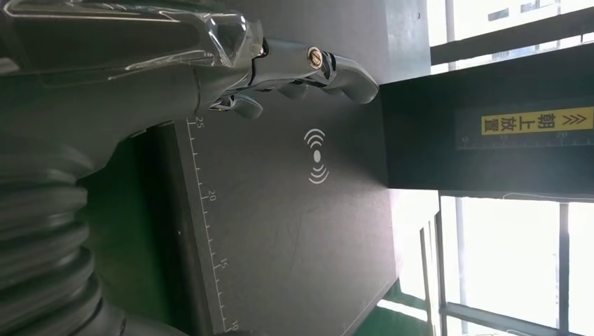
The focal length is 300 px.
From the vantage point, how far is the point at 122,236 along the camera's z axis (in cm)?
16.6
